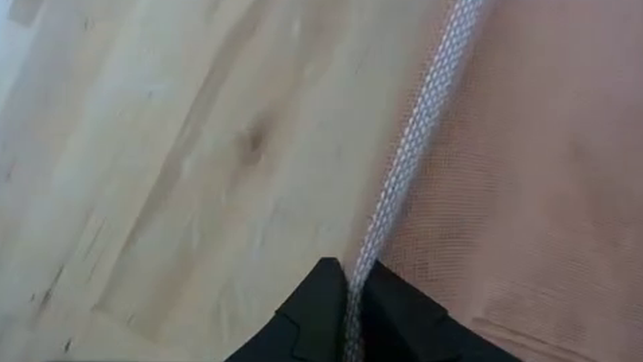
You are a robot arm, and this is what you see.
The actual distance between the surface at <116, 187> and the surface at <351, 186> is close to 4 inches.
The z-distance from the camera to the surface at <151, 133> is 7 inches.
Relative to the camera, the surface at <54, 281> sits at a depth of 6 inches.
